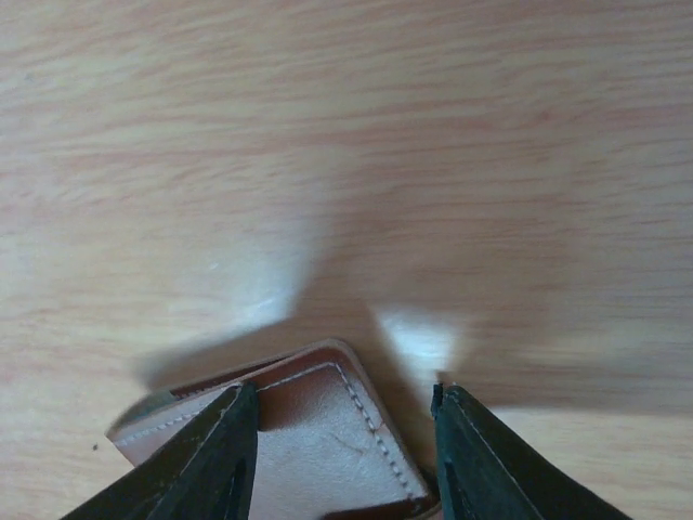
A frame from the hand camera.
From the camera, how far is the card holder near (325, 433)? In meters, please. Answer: 0.098
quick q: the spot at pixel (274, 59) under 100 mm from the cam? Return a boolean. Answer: True
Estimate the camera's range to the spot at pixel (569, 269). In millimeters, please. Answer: 79
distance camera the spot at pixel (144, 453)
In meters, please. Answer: 0.111
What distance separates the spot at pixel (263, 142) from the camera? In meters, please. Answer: 0.085
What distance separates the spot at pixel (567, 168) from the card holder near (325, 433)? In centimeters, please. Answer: 7.5
